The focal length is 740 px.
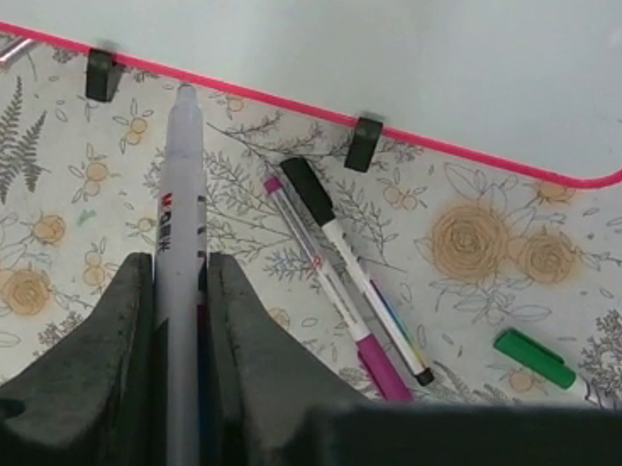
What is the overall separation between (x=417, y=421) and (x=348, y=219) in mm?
389

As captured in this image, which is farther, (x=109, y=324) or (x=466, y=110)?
(x=466, y=110)

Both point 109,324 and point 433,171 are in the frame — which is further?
point 433,171

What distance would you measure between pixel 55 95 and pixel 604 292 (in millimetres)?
326

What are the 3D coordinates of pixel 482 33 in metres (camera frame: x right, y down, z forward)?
(0.078, -0.093, 0.352)

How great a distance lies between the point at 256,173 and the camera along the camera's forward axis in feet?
1.380

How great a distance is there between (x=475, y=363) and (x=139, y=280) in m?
0.330

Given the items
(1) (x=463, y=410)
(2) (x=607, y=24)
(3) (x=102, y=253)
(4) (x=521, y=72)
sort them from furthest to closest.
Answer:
(3) (x=102, y=253) > (4) (x=521, y=72) > (2) (x=607, y=24) > (1) (x=463, y=410)

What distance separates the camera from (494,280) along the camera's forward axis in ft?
1.384

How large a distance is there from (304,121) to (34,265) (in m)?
0.179

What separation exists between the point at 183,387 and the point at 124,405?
0.028 metres

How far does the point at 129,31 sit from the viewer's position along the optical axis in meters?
0.385

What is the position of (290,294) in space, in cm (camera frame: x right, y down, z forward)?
(-1.3, 3.4, 41.8)

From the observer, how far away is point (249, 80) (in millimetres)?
391

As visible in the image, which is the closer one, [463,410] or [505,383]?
[463,410]

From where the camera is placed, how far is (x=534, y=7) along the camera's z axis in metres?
0.339

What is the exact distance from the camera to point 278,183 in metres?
0.414

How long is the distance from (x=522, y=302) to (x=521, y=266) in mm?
19

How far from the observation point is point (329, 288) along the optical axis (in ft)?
1.347

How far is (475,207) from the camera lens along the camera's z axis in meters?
0.423

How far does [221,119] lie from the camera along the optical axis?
0.421m

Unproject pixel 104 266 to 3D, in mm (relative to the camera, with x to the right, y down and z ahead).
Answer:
(-120, 20, 416)

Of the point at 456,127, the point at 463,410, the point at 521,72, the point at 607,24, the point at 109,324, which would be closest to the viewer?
the point at 463,410
